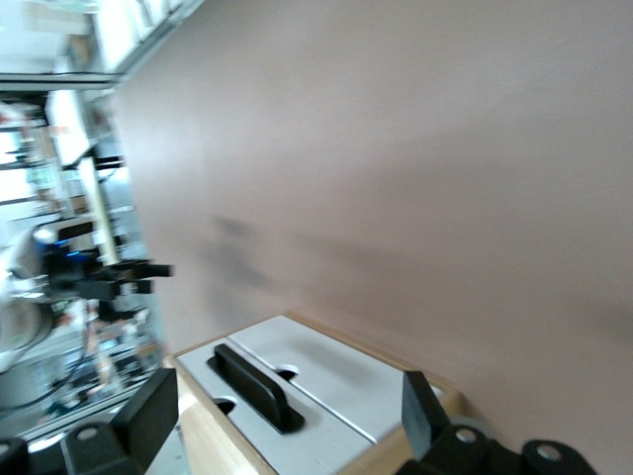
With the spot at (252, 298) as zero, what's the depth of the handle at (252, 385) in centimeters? -35 cm
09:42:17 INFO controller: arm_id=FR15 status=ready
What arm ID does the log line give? The arm ID is FR15.
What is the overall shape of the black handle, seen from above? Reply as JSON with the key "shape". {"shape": "elongated bar"}
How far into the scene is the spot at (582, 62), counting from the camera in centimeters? 25 cm
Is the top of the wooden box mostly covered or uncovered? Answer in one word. Covered
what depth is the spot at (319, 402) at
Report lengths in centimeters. 40 cm
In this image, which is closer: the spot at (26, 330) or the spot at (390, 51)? The spot at (390, 51)
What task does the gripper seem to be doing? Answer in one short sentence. It seems to be approaching the black handle on the wooden box's white top.
